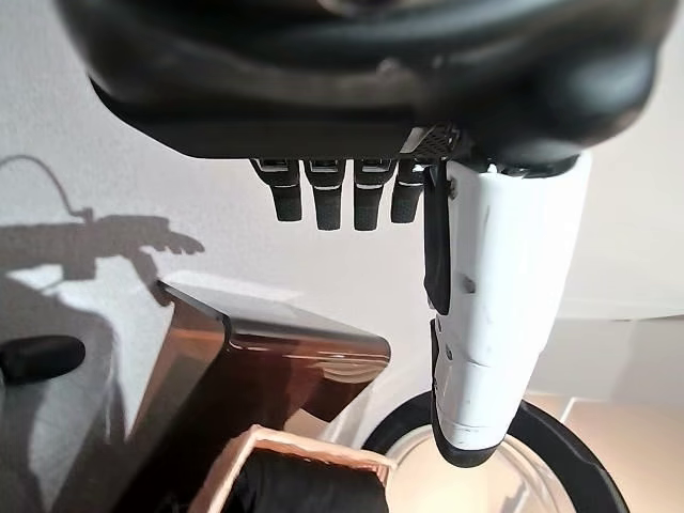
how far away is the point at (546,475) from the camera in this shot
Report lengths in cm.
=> 45.7 cm
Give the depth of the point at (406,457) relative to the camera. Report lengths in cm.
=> 53.7 cm
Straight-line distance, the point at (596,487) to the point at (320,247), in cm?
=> 68.3 cm
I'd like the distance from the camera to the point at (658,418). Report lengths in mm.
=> 861 mm
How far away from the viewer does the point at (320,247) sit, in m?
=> 0.894 m
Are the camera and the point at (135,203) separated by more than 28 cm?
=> yep
